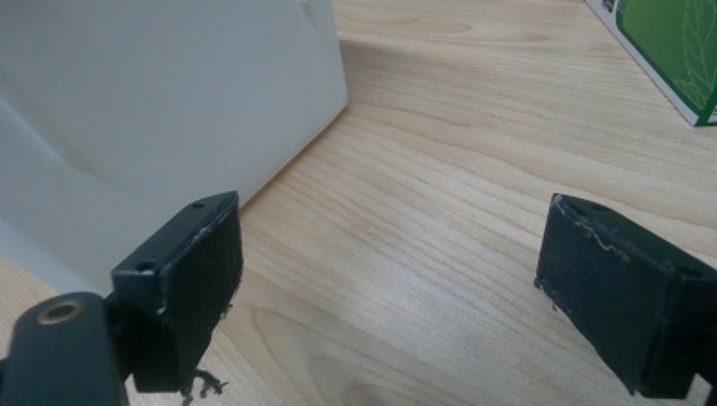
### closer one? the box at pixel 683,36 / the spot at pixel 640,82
box at pixel 683,36

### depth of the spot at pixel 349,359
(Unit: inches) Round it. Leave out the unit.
5

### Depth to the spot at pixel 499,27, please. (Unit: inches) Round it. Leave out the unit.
10

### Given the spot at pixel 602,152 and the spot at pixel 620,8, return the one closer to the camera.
spot at pixel 602,152

